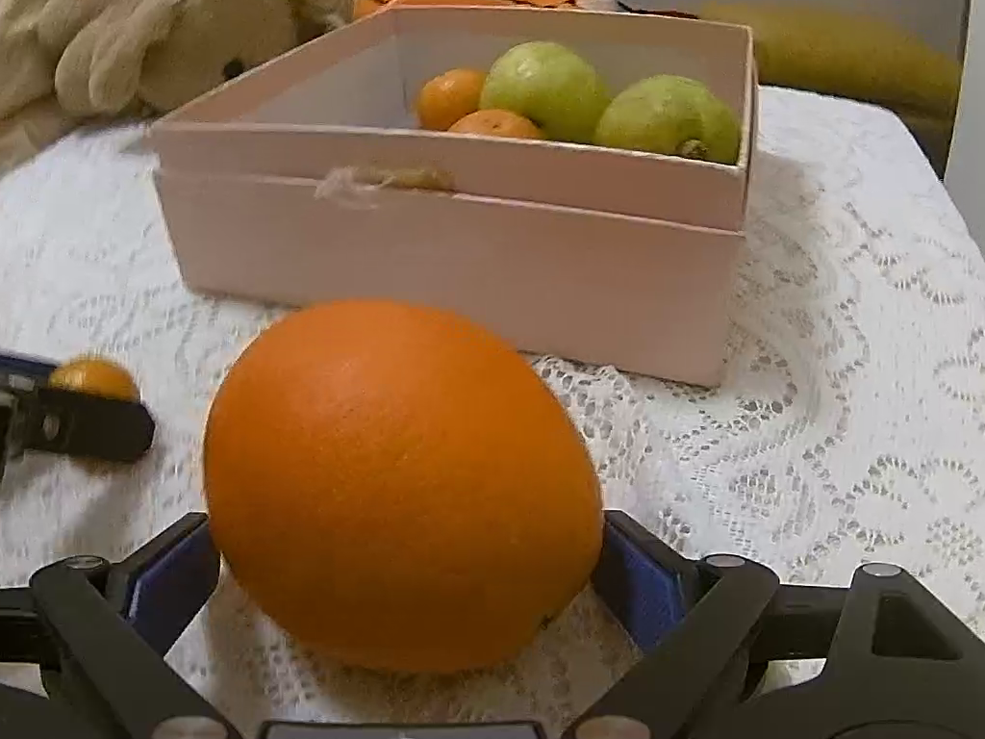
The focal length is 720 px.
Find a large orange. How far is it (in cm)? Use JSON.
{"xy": [406, 498], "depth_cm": 9.9}
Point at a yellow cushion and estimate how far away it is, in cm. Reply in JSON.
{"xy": [823, 51], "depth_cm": 114.7}
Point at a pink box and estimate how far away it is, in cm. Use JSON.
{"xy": [583, 251], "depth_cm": 18.6}
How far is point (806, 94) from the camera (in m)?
0.398
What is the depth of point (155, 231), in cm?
32.2
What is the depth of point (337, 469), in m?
0.101
